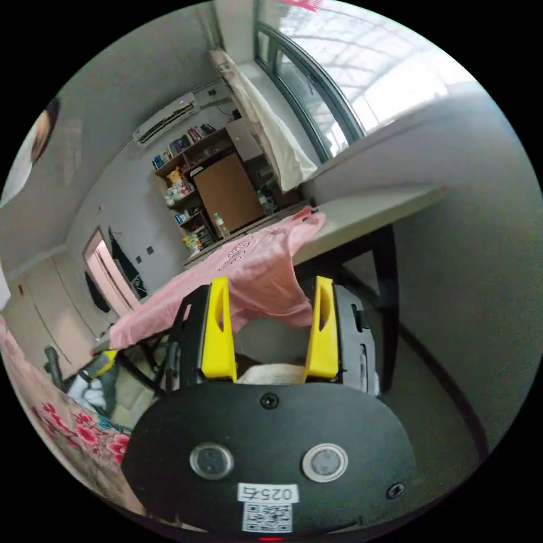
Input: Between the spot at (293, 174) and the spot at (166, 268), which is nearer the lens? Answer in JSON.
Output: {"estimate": "spot at (293, 174)"}
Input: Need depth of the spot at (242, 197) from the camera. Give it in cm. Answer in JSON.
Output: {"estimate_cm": 143}
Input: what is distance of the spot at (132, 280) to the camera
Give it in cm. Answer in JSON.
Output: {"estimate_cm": 192}
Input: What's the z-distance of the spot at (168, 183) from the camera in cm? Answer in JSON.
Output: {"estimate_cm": 153}
